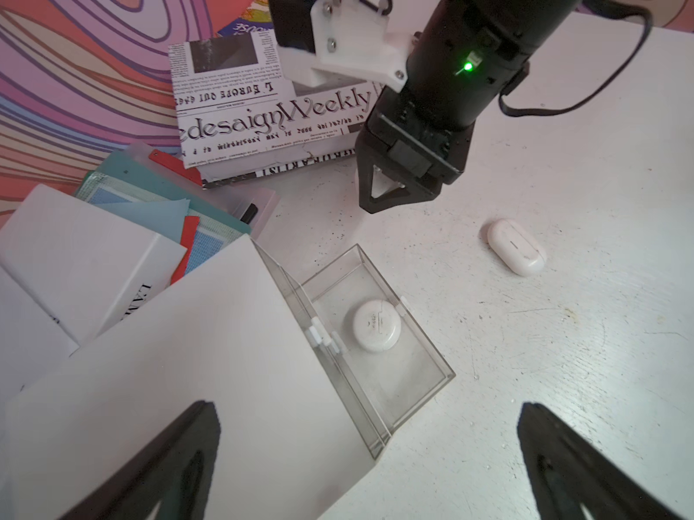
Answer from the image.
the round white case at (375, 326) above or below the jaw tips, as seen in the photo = above
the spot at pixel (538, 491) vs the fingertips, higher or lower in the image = lower
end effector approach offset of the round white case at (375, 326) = 16.8 cm
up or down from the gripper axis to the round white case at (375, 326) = down
